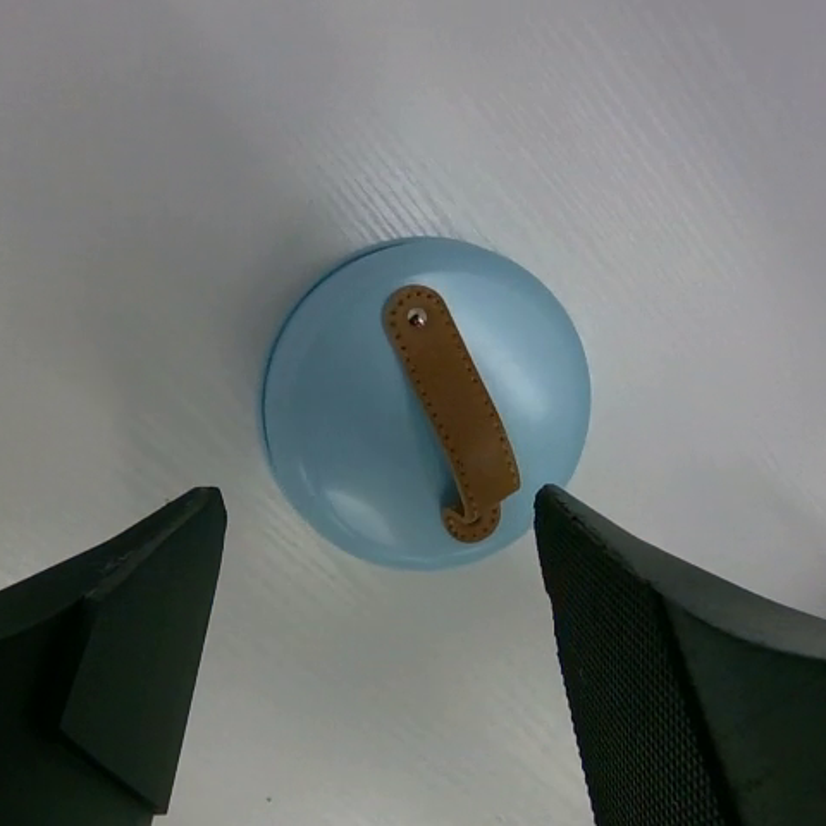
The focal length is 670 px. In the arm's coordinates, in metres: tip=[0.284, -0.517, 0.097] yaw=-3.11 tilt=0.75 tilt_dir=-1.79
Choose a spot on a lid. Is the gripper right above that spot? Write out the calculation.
Lid: at (346, 415)
Spot straight below the gripper: (336, 451)
Error right in the picture ≈ 0.003 m
Error up in the picture ≈ 0.011 m
Picture right, in the arm's axes = (cos(yaw), sin(yaw)) = (cos(-3.11), sin(-3.11)) = (-1.000, -0.032)
Picture up, in the arm's axes = (-sin(yaw), cos(yaw)) = (0.032, -1.000)
Move = error right × picture right + error up × picture up = 0.003 × (-1.000, -0.032) + 0.011 × (0.032, -1.000) = (-0.003, -0.011) m
Target = tip + move = (0.284, -0.517) + (-0.003, -0.011) = (0.281, -0.528) m
Distance to move = √((-0.003)² + (-0.011)²) = 0.011 m
Lined up (within 0.02 m)? 0.011 < 0.02, so yes
